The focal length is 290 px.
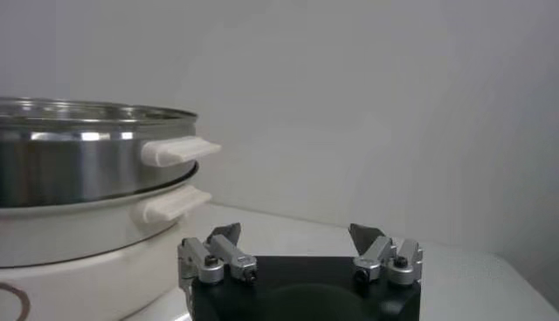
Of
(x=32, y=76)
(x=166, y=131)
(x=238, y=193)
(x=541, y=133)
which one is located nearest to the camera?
(x=166, y=131)

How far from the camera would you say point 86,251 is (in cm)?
27.2

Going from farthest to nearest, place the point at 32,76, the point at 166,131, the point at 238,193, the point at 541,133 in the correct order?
the point at 32,76 → the point at 238,193 → the point at 541,133 → the point at 166,131

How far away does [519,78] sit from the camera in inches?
18.67

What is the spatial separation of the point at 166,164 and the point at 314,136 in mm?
355

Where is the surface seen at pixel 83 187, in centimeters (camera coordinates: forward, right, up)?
(25.1, -17.7, -2.3)

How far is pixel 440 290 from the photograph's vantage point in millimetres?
424

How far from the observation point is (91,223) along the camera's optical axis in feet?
0.871

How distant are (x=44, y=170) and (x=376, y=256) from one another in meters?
0.264

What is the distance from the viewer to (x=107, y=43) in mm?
670

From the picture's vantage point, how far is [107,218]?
274 millimetres

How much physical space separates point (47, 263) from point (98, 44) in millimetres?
603

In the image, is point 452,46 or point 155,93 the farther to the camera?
point 155,93

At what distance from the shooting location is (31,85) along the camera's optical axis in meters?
0.749

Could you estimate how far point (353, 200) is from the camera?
588 millimetres

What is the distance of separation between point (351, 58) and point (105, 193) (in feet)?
1.499

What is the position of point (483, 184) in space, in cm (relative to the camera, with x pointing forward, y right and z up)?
(52.2, 37.0, -4.2)

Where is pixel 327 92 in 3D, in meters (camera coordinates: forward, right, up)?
(0.559, 0.087, 0.136)

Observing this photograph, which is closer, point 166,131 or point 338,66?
point 166,131

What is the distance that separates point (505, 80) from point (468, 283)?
0.342m

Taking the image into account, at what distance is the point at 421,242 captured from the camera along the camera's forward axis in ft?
1.871

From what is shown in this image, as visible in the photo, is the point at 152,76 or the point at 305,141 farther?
the point at 152,76

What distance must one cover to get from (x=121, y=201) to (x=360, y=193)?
1.445ft
